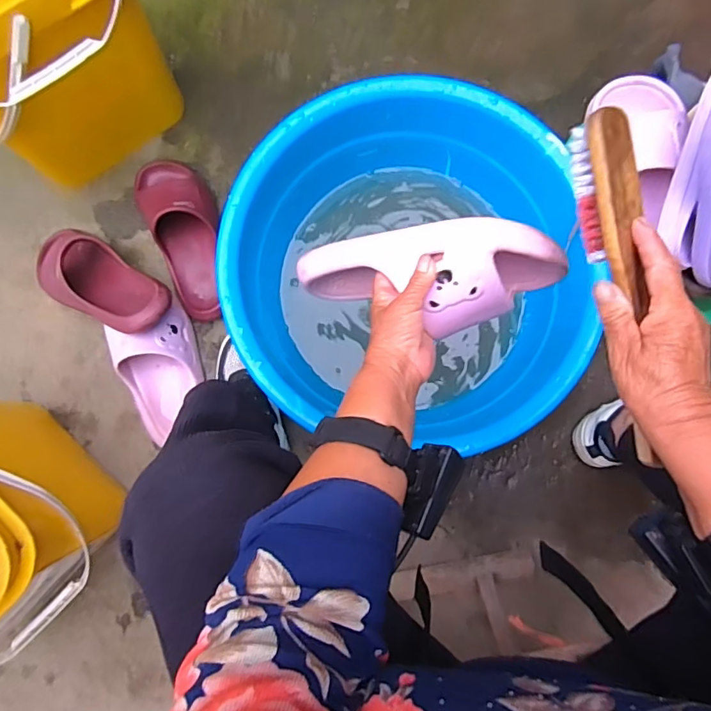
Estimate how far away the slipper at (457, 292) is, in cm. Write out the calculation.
Edges: (309, 292), (556, 245)
Actual size across the line of sight: about 23.6 cm
Size in pixels = sqrt((556 - 309)^2 + (292 - 245)^2) = 251 px
Focal length: about 500 px
Distance from the camera = focal length * actual size / size in pixels = 500 * 23.6 / 251 = 47.0 cm
